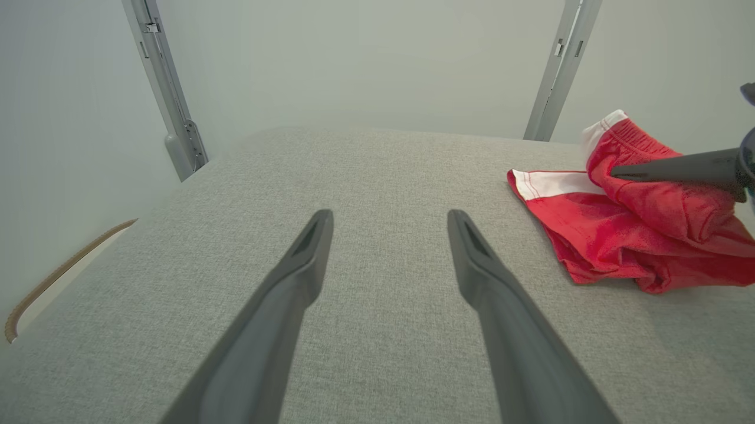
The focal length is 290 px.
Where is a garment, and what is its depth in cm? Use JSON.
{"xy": [589, 235], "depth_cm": 23.9}
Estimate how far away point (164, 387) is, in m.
0.173
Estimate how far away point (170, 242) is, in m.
0.271
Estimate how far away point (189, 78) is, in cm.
79.0
